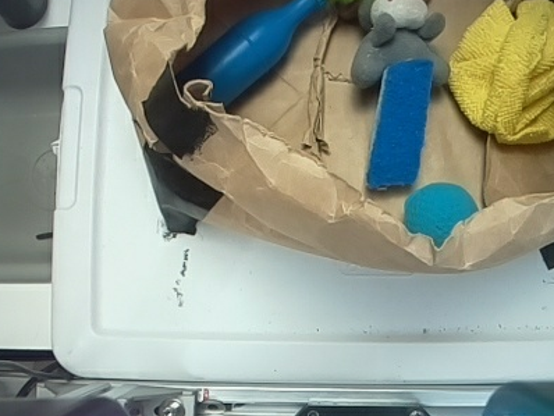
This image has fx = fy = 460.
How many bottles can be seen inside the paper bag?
One bottle
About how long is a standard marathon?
A standard marathon is about 42.2 kilometres long.
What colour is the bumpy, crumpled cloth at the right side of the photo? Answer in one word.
Yellow
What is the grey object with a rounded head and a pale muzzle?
A stuffed toy animal
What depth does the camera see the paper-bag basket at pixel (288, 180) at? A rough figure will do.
It's about 16 centimeters away.
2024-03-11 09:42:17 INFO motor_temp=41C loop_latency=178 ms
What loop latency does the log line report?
The log line reports a loop latency of 178 ms.
